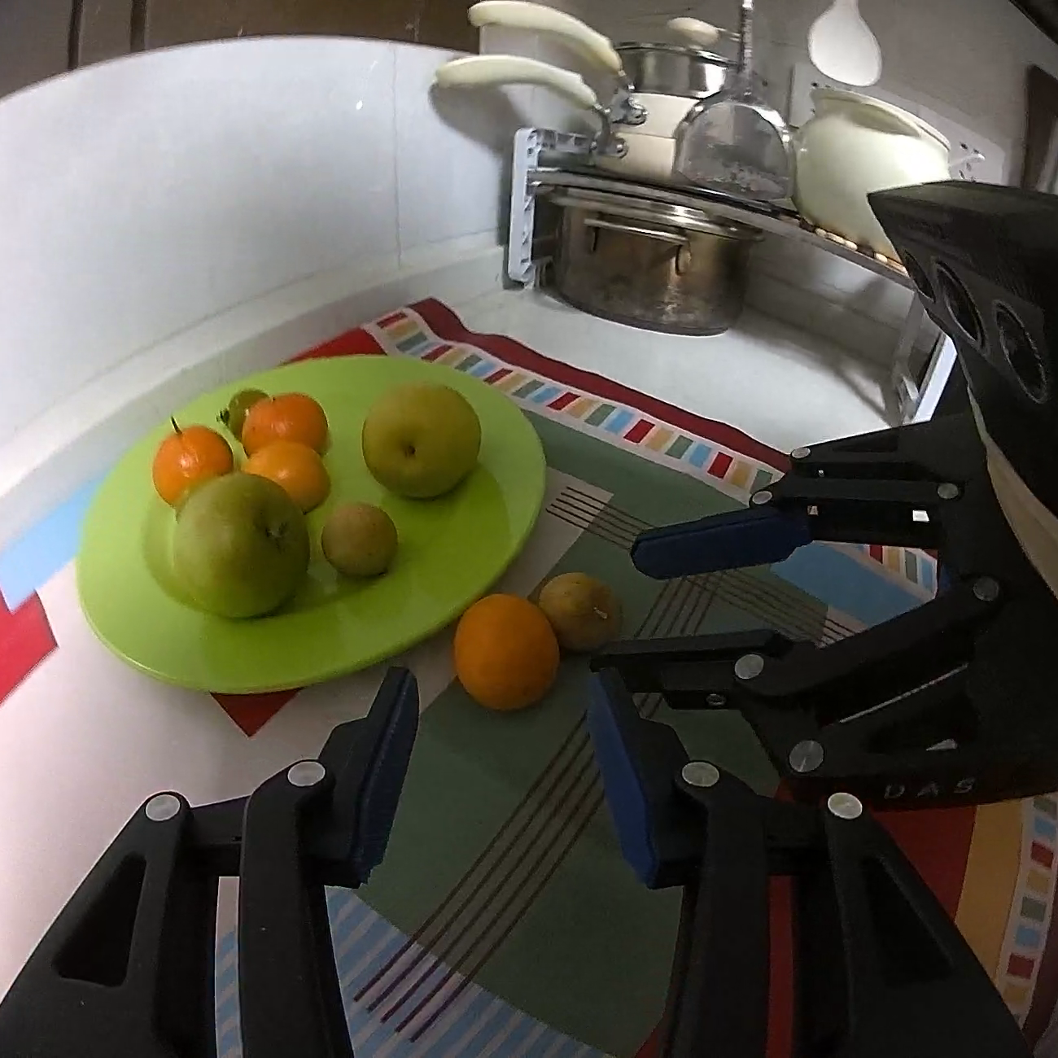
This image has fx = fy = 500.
Measured from the camera, the green plate at (338, 626) is 16 cm away.
The small brown round fruit at (578, 604) lies at a distance from the green plate at (338, 626) of about 8 cm.
A gripper closing on the large green apple at (419, 431) needs an opening of about 5 cm.
The distance from the camera to the large green apple at (419, 431) is 18 cm.
The small brown round fruit at (578, 604) sits 15 cm from the camera.
